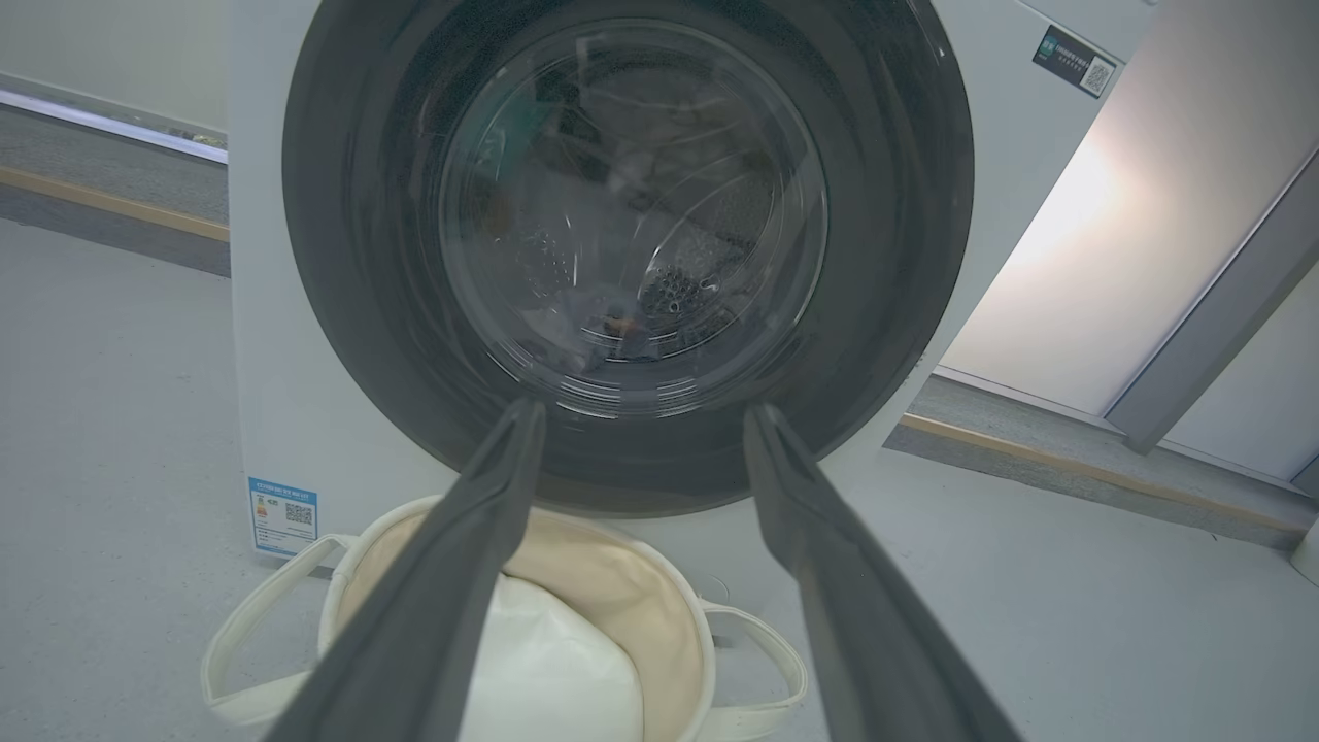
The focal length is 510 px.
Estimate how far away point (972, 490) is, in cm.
122.3
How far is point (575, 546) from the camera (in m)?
0.525
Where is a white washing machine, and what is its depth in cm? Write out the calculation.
Position in the image: (474, 264)
Opposite edges: (234, 305), (975, 305)
Size in the image = 975 − 234 = 741 px
Actual size ≈ 62.4 cm
Distance from the camera = focal length × actual size / size in the image = 510 × 62.4 / 741 = 42.9 cm
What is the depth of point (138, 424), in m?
0.713
